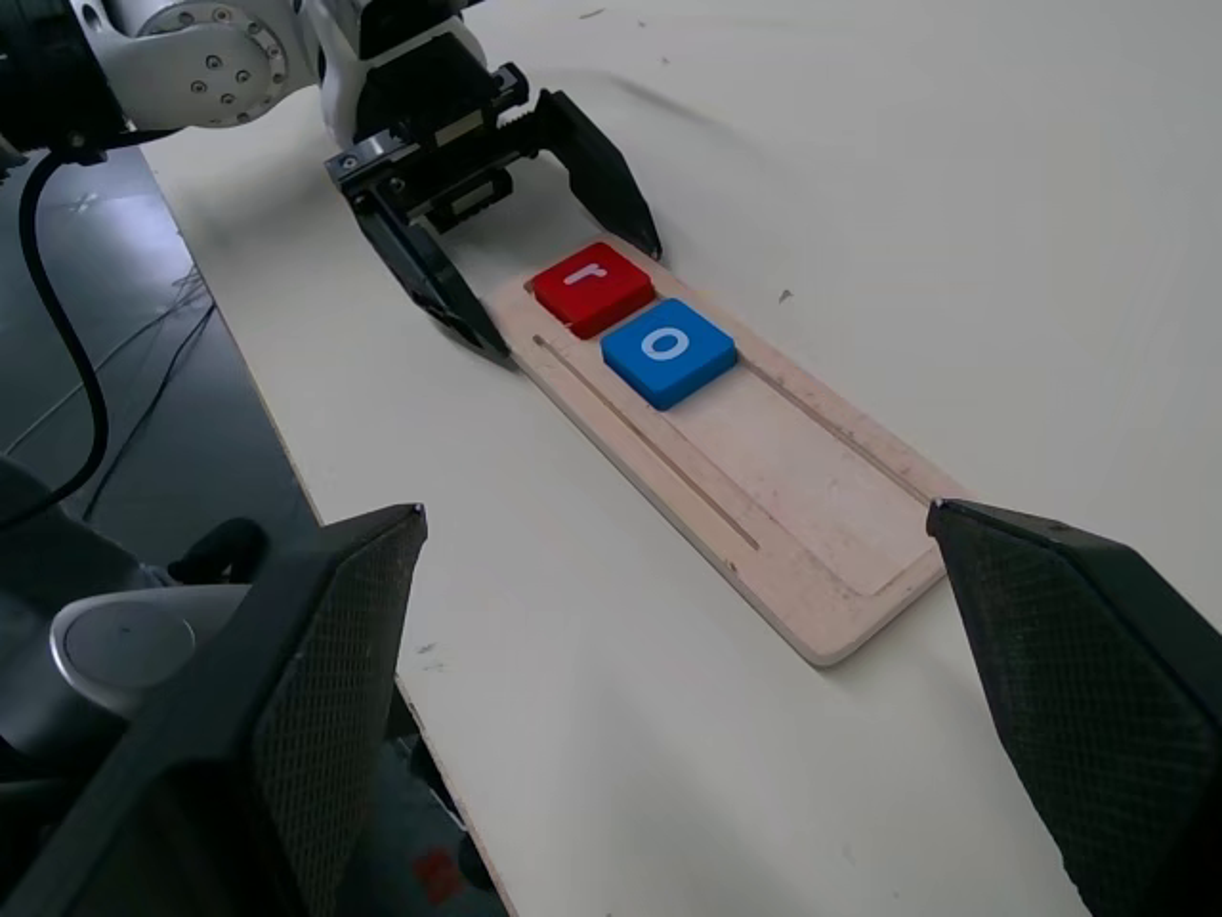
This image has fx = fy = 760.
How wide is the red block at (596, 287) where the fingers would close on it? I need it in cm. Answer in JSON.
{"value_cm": 3.4}
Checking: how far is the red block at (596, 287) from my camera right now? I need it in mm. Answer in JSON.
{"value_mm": 263}
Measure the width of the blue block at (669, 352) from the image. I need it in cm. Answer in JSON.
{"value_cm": 3.3}
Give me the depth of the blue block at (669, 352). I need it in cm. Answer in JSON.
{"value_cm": 23.7}
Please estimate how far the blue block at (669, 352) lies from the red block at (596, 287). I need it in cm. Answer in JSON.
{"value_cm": 4.4}
